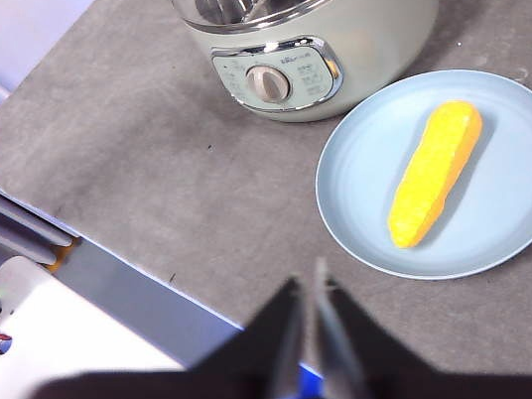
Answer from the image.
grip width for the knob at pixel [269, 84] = 3.8 cm
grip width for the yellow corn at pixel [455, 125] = 3.8 cm
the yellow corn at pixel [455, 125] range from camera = 35.7 cm
